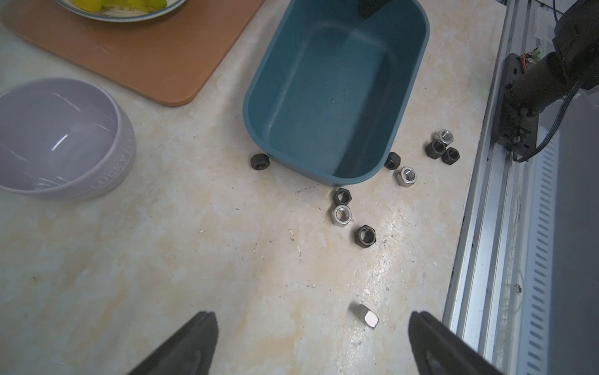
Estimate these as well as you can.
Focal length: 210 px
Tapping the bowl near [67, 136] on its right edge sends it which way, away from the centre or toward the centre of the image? away from the centre
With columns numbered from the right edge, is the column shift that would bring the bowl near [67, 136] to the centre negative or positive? negative
